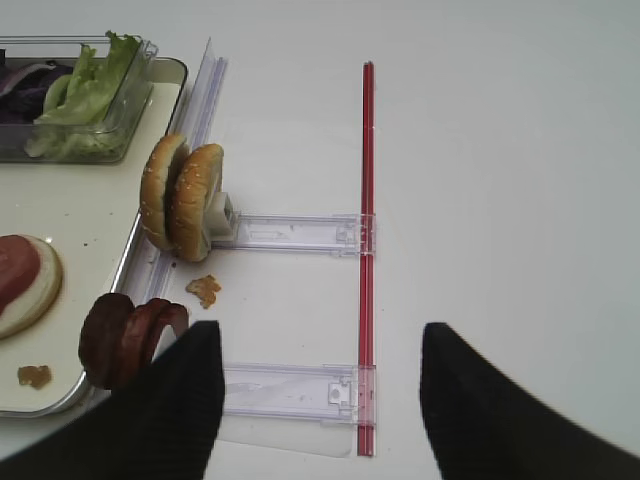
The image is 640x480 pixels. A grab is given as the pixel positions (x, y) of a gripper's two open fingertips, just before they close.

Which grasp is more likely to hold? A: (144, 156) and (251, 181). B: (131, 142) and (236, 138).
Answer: A

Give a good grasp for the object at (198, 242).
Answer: [[123, 190], [245, 191]]

